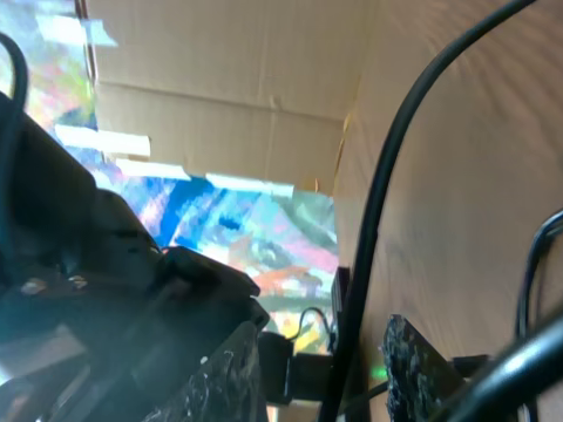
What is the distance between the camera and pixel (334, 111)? Roughly 89.3 cm.
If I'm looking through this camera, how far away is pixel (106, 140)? Roughly 97.8 cm.
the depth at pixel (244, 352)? Roughly 7.9 cm.
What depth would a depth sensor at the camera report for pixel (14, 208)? Roughly 18.0 cm.
